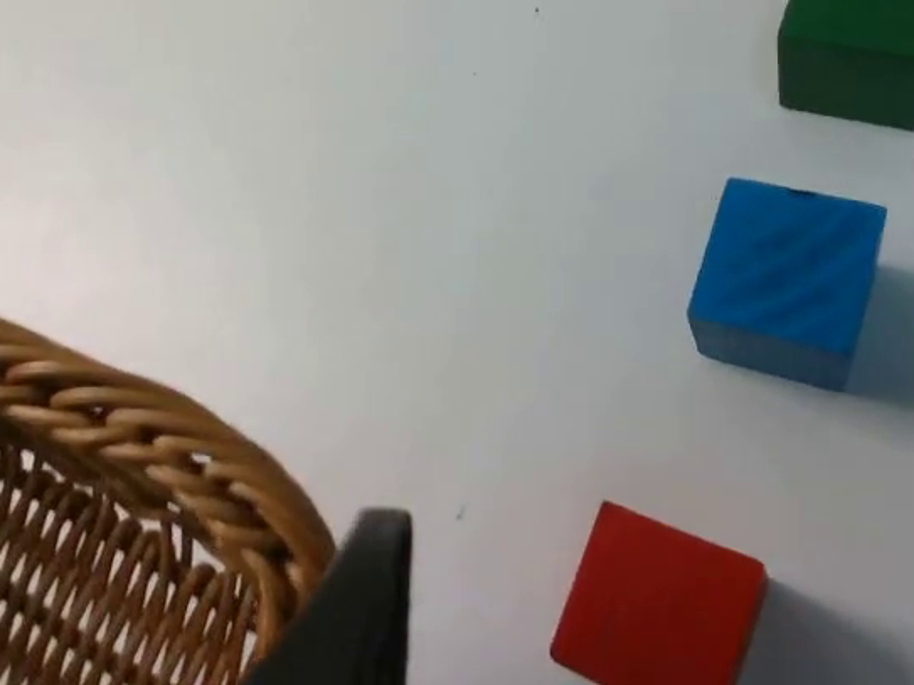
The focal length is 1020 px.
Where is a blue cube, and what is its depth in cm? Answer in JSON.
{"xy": [790, 283], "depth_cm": 31.2}
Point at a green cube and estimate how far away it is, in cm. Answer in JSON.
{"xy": [872, 19], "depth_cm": 33.9}
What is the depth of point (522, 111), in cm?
42.6
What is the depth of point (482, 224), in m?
0.41
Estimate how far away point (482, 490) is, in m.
0.38
